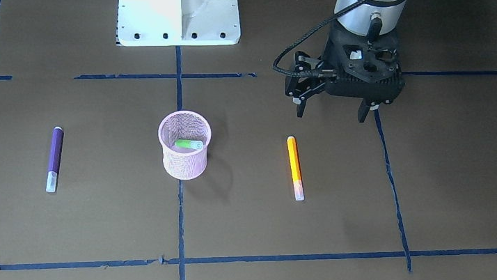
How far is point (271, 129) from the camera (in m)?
0.957
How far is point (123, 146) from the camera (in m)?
0.920
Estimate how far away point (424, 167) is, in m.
0.932
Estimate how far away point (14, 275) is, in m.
0.811
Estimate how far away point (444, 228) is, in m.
0.883
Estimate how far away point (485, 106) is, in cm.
100.8
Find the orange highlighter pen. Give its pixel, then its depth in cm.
(295, 164), 91.4 cm
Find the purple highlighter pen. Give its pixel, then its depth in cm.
(57, 136), 91.7 cm
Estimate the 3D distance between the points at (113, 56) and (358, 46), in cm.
60.7
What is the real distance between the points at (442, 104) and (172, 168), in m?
0.585
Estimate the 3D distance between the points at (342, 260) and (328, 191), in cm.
13.7
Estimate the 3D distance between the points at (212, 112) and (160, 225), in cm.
26.2
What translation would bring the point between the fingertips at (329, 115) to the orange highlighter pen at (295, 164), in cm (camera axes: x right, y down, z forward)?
-1.9, 5.6, 19.2
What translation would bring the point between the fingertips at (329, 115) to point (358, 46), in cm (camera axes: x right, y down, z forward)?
-0.6, -5.0, -16.5
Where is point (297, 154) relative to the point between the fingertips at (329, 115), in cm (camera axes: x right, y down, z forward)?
-1.4, 3.8, 20.0
